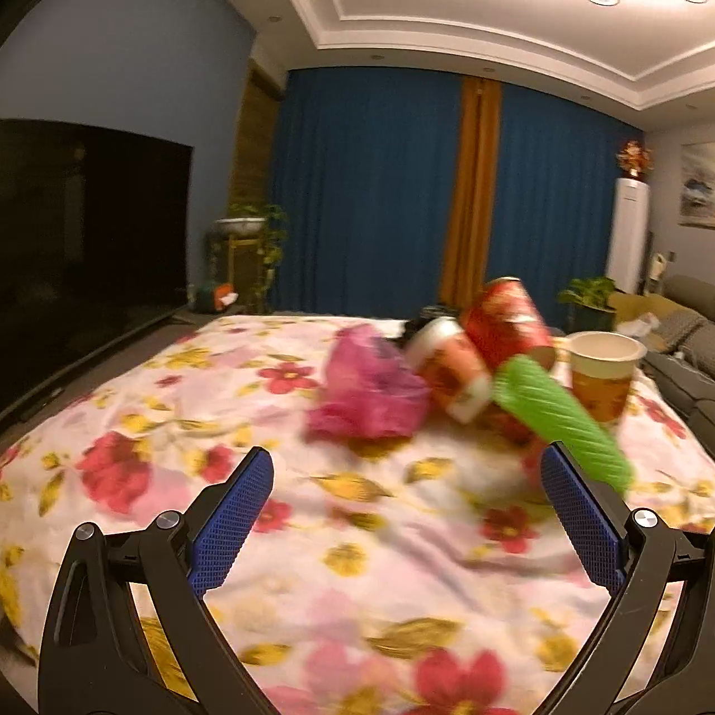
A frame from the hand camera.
1. Which side of the frame, right or left, would you cut away to lose the upright paper cup at (x=605, y=372) while keeping the tipped white-and-red cup at (x=454, y=372)?
1. right 2. left
1
2. If the upright paper cup at (x=605, y=372) is towed to the left on screen, is it being pulled toward the tipped white-and-red cup at (x=454, y=372)?
1. no 2. yes
2
